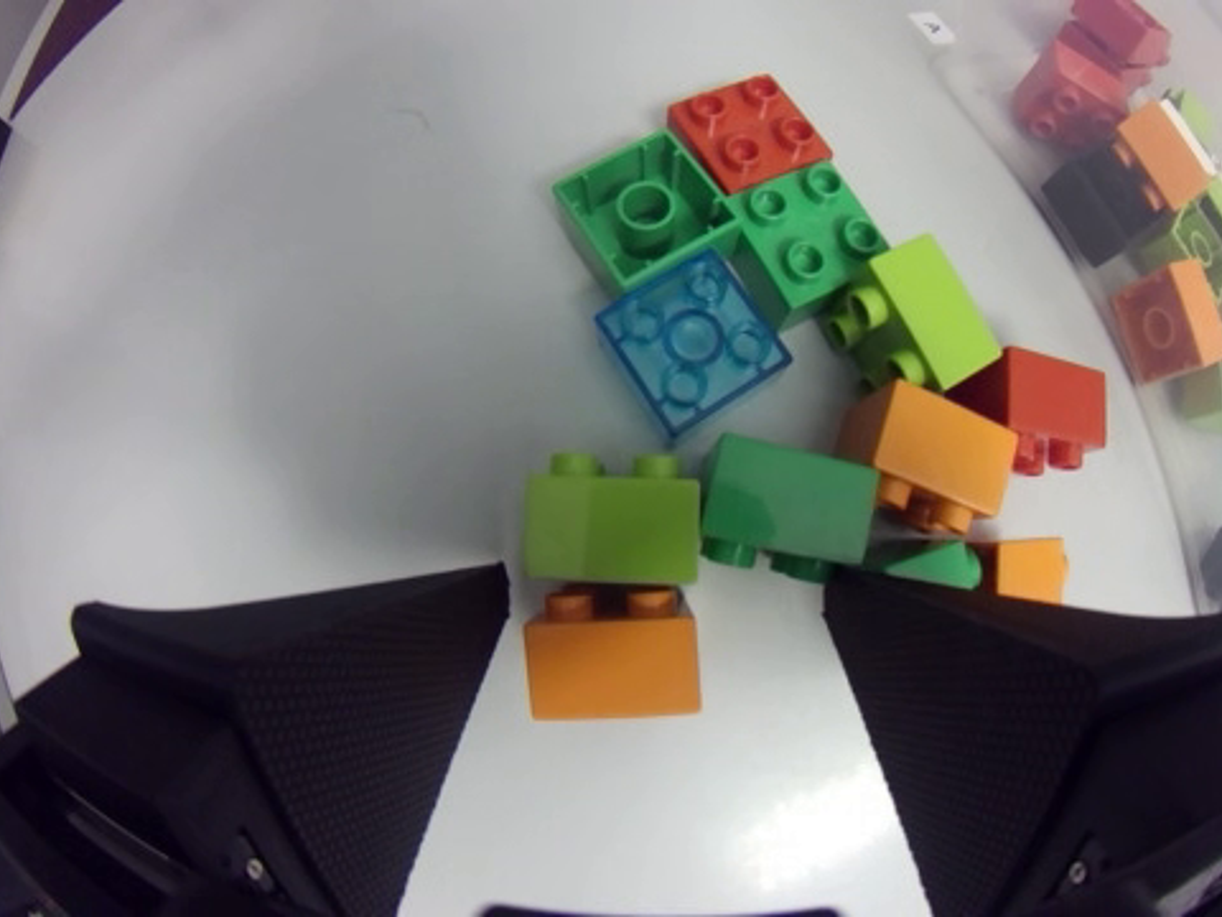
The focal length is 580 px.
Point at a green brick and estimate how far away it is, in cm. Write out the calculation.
Position in the image: (612, 518)
Endpoints: (523, 520), (698, 520)
Apparent size = 698 - 523 = 175 px
Real size ≈ 3.1 cm
Depth = focal length × real size / apparent size = 580 × 3.1 / 175 = 10.3 cm
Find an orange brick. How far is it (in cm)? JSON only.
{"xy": [617, 661], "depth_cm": 9.7}
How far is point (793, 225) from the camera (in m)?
0.126
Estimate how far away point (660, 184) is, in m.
0.122
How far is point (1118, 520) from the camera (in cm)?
13.7
